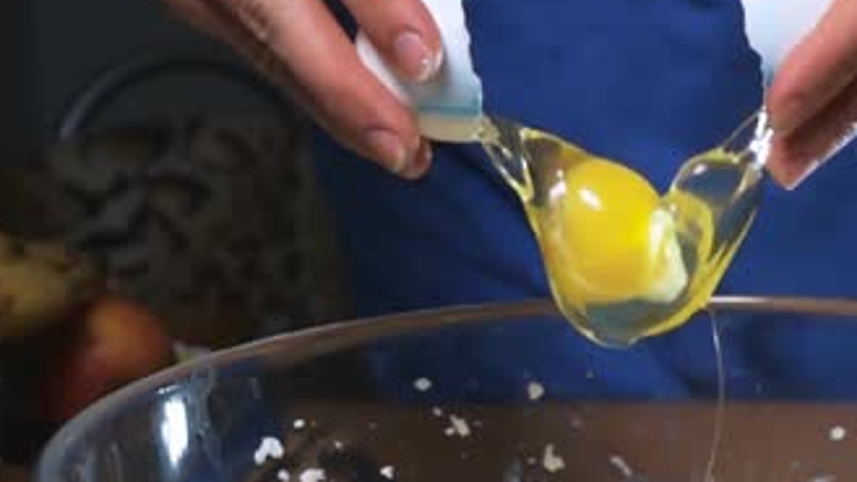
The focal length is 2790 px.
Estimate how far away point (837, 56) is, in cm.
114.3
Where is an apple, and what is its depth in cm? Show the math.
Pixel: (102, 353)
Endpoints: (45, 399), (154, 316)
Span in the image = √((154 − 45)² + (399 − 316)²) = 137 px
Physical span ≈ 7.9 cm
Distance = focal length × physical span ÷ span in the image = 2790 × 7.9 ÷ 137 = 160.9 cm
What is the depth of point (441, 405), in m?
1.26
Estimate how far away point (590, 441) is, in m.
1.28
